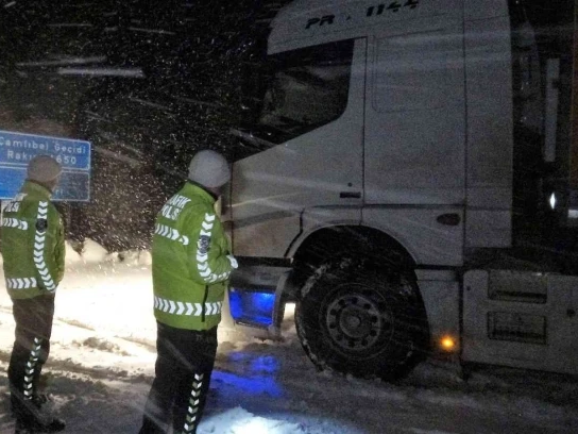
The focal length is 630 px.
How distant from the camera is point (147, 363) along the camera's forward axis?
19.6 feet

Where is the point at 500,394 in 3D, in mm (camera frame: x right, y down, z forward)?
(1791, 1499, 5475)

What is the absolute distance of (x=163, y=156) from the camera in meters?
18.4

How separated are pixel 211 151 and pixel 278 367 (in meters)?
3.18

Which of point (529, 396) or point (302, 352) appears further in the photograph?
point (302, 352)

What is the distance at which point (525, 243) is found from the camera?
5275 mm

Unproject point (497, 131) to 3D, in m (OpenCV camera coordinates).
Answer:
(1.68, -0.69, 5.21)

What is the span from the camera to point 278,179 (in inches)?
234

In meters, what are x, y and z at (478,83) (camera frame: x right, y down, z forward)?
(1.54, -1.09, 5.25)

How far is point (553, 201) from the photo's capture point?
17.1 feet

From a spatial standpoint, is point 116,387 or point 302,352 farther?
point 302,352

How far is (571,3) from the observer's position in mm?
4959

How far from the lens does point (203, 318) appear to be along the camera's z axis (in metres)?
3.30

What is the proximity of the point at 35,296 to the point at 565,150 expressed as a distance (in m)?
3.92

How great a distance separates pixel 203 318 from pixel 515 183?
319cm

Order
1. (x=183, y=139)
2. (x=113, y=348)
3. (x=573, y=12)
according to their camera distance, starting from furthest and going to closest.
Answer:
(x=183, y=139) > (x=113, y=348) > (x=573, y=12)

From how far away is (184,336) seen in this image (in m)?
3.29

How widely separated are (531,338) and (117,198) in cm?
1402

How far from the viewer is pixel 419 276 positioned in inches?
213

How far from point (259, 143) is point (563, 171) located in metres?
2.66

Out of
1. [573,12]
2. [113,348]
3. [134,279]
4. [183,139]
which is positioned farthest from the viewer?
[183,139]

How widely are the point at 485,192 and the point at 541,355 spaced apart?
53.0 inches
